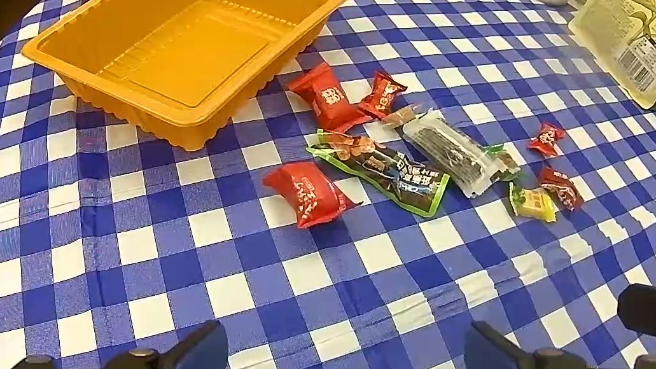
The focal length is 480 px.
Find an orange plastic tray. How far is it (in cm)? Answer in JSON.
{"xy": [179, 44], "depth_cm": 45.2}
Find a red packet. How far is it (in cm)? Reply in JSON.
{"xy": [334, 113], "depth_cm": 39.6}
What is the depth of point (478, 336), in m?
0.129
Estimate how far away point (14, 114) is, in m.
0.365
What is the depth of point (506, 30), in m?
0.568
